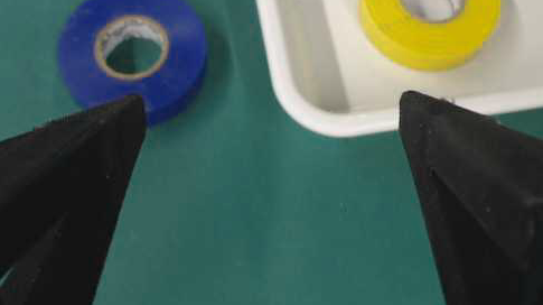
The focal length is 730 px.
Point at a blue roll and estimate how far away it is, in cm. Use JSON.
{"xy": [137, 10], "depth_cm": 37.5}
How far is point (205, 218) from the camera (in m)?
0.35
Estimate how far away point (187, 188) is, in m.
0.35
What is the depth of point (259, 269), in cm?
33.8
